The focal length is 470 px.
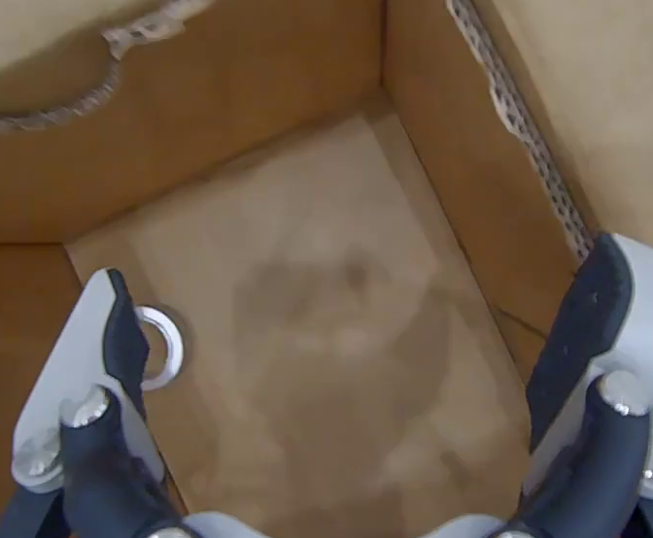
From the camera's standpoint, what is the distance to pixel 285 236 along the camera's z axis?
0.272 meters

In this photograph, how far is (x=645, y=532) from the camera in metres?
0.072

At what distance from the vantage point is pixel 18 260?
0.776 ft

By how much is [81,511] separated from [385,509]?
0.244 metres

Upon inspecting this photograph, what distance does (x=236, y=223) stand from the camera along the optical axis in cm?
27.3

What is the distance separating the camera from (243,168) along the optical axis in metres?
0.270

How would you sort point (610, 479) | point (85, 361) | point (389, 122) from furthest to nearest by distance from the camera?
point (389, 122)
point (85, 361)
point (610, 479)

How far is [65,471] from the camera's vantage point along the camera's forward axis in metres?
0.077

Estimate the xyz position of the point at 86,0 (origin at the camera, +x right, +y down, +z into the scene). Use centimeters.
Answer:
(-6.5, -7.2, 12.1)

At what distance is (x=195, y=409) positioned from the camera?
0.932ft

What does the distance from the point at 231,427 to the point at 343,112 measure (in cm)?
19.7

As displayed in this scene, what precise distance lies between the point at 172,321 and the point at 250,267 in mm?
55

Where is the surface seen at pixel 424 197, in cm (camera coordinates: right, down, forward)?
(5.4, -4.1, 26.0)

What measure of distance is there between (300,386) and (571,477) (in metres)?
0.222

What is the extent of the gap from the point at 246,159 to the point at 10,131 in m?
0.134

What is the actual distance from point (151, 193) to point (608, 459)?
251 millimetres

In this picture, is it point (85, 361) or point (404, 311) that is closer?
point (85, 361)

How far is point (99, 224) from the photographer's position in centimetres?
27.1

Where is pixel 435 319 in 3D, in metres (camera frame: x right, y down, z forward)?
(0.061, 0.028, 0.265)

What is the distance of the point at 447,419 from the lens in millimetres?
269

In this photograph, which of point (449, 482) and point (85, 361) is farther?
point (449, 482)

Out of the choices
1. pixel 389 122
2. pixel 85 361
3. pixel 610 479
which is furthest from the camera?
pixel 389 122
